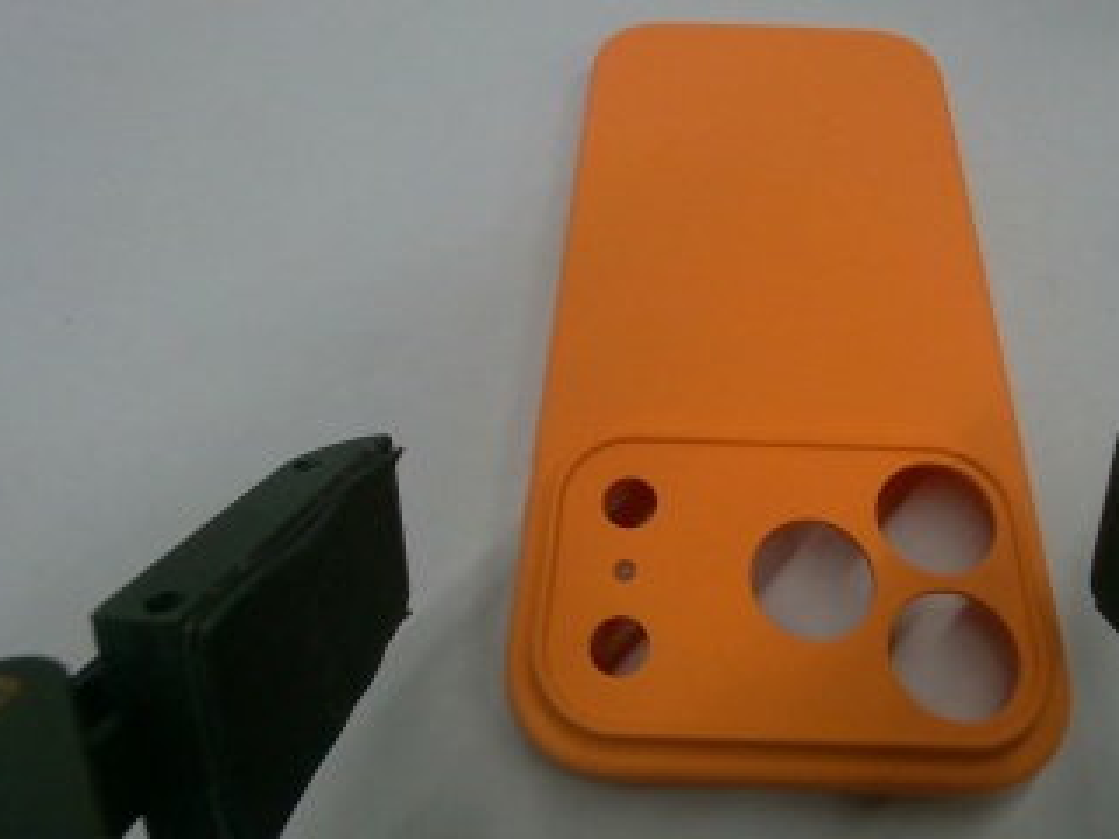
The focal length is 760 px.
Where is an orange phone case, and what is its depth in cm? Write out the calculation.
Position in the image: (774, 375)
Edge pixels: (545, 396), (1013, 418)
Apparent size = √((1013 − 545)² + (418 − 396)²) = 469 px
True size ≈ 7.5 cm
Distance from the camera = focal length × true size / apparent size = 760 × 7.5 / 469 = 12.2 cm
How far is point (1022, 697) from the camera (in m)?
0.100
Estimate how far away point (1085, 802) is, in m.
0.106
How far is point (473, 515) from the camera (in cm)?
12.4
